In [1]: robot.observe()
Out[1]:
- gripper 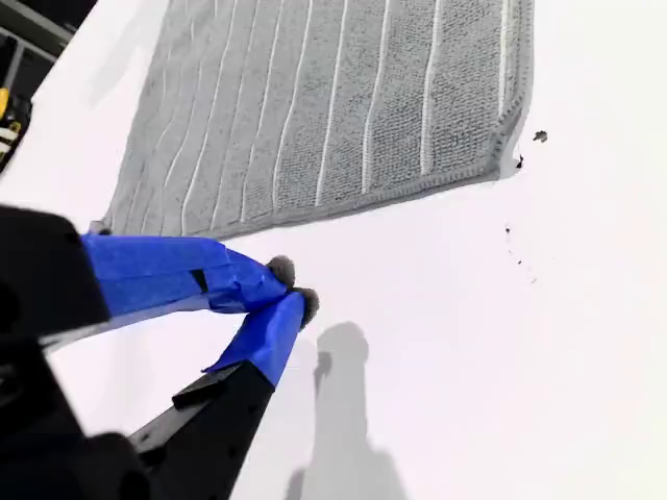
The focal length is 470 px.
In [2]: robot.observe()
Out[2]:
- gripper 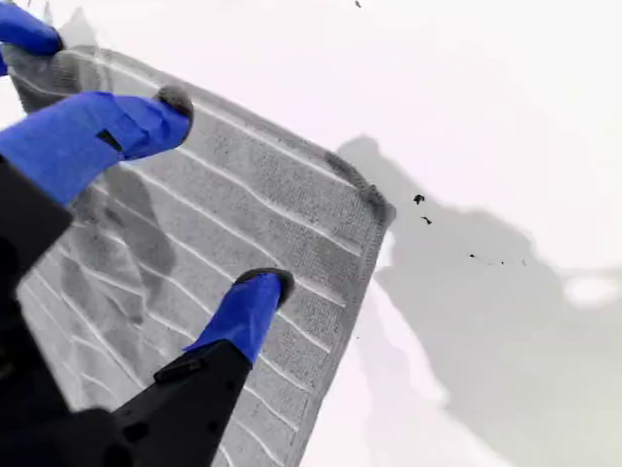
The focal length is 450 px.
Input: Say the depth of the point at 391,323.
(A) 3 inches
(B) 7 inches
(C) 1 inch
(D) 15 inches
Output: (B)
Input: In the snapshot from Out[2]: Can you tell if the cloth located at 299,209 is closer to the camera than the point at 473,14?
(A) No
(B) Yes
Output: (A)
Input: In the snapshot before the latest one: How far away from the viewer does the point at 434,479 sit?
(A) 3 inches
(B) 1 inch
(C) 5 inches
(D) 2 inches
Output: (C)
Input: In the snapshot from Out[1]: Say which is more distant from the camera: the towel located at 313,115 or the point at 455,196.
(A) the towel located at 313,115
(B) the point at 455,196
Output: (A)
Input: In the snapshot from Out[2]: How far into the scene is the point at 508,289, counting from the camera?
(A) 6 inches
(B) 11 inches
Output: (A)
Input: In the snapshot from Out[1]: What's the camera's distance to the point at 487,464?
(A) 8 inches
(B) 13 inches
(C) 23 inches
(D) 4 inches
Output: (D)
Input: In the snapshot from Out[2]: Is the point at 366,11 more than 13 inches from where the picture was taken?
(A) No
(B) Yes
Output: (A)
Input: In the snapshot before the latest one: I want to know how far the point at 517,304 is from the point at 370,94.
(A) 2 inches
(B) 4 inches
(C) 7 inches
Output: (B)
